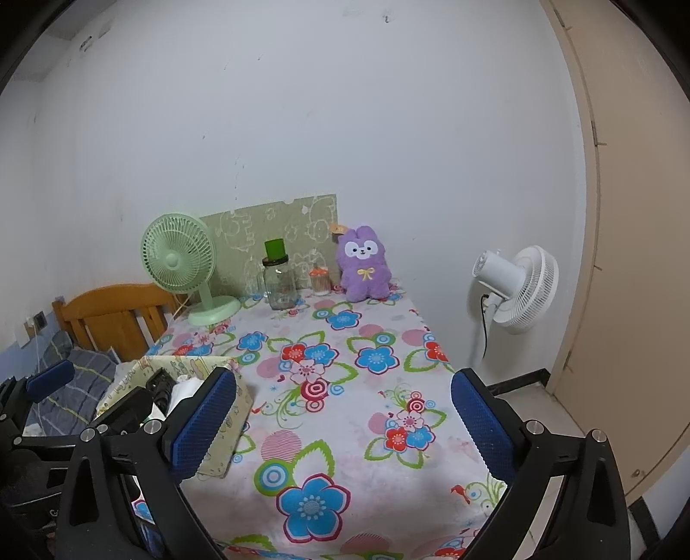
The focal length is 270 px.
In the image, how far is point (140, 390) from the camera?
11.3 centimetres

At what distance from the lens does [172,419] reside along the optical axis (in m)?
0.069

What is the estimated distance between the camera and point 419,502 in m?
0.222

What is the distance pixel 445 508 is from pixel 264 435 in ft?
0.872

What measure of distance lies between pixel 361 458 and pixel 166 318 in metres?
0.922

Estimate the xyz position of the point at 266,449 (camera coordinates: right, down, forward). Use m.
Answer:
(-0.106, 0.213, 0.313)

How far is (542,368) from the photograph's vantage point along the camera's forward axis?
3.661 ft

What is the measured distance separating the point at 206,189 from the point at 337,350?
0.638 metres

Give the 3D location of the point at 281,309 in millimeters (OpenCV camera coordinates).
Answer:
(-170, 40, 725)

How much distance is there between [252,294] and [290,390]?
507mm

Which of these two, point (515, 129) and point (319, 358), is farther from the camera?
point (515, 129)

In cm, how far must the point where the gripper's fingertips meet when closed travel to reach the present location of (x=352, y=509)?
22.5

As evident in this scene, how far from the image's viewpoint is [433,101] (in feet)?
2.088

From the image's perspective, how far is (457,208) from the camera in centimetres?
78.1

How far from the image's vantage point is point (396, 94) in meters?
0.628

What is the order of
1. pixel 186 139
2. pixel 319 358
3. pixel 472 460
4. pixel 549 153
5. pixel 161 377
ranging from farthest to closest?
pixel 549 153 > pixel 186 139 > pixel 319 358 > pixel 161 377 > pixel 472 460

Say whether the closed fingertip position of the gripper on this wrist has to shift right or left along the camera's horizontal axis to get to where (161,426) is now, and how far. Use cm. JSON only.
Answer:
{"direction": "left", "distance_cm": 6.0}

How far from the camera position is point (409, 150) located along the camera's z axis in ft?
2.314

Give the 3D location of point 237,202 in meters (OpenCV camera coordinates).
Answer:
(-0.324, -0.288, 0.739)

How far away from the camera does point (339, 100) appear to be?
632mm

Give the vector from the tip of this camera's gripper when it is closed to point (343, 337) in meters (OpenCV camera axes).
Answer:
(0.001, 0.054, 0.435)

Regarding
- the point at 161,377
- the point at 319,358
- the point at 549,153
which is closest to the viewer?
the point at 161,377

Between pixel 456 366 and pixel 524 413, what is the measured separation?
0.520m

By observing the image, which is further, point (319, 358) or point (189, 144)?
point (189, 144)

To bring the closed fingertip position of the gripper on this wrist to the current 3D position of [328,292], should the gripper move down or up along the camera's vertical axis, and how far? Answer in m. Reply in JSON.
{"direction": "up", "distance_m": 0.045}

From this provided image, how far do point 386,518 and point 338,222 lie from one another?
0.741 metres

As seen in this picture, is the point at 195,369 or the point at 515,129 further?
the point at 515,129
